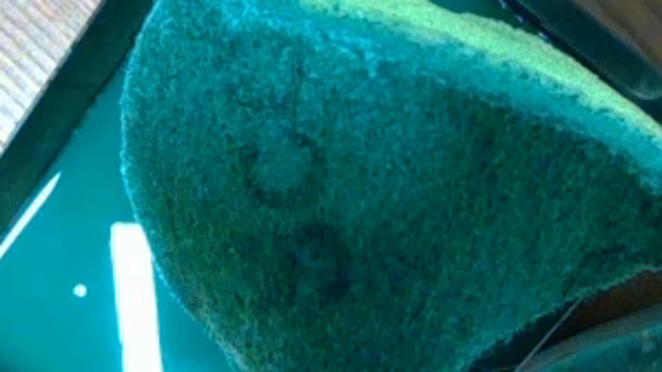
- Along the viewing direction, how far away is point column 404, row 264? Round it.
- ~0.07 m.
- Answer this for the image: point column 423, row 253 closer to the camera than point column 76, row 3? Write 1 for yes and 0 for no.
- 1
- Camera distance of point column 640, row 284? Round it.
- ~0.29 m.
